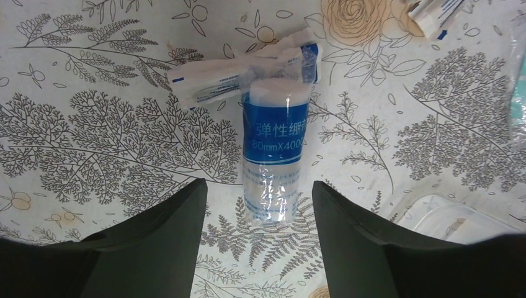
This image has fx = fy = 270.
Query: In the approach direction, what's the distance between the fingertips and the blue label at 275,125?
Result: approximately 1.4 cm
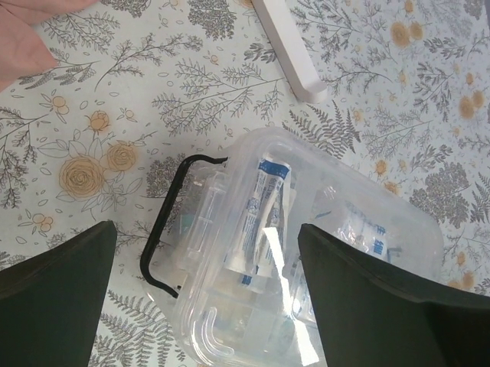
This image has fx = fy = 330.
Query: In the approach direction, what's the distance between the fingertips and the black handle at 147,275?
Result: approximately 2.7 cm
